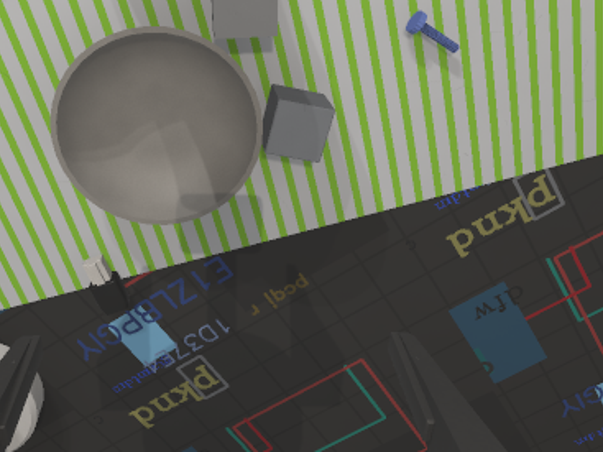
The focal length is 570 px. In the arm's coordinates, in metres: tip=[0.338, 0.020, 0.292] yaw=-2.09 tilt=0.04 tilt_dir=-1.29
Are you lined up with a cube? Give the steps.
Cube: pixel (243, 0)
Spot straight below the gripper: (204, 78)
Gap right in the image: about 0.018 m
Gap up in the image: about 0.044 m
Image right, in the arm's axes = (cos(yaw), sin(yaw)) = (cos(-2.09), sin(-2.09)) = (-0.496, -0.868)
Image up, in the arm's axes = (-sin(yaw), cos(yaw)) = (0.868, -0.496)
Move = gap right * image right + gap up * image up = 0.018 * (-0.496, -0.868) + 0.044 * (0.868, -0.496) = (0.029, -0.037) m
New position = tip + move = (0.338, 0.020) + (0.029, -0.037) = (0.367, -0.017) m
Length of the move = sqrt(0.029^2 + (-0.037)^2) = 0.047 m
Lined up (within 0.02 m)? 0.047 >= 0.02, so no
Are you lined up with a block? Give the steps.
Block: pixel (296, 124)
Spot straight below the gripper: (204, 78)
Gap right in the image: about 0.046 m
Gap up in the image: about -0.018 m
Image right, in the arm's axes = (cos(yaw), sin(yaw)) = (cos(-2.09), sin(-2.09)) = (-0.496, -0.868)
Image up, in the arm's axes = (-sin(yaw), cos(yaw)) = (0.868, -0.496)
Move = gap right * image right + gap up * image up = 0.046 * (-0.496, -0.868) + (-0.018) * (0.868, -0.496) = (-0.038, -0.031) m
New position = tip + move = (0.338, 0.020) + (-0.038, -0.031) = (0.300, -0.011) m
Length of the move = sqrt((-0.038)^2 + (-0.031)^2) = 0.049 m
Lined up (within 0.02 m)? 0.049 >= 0.02, so no
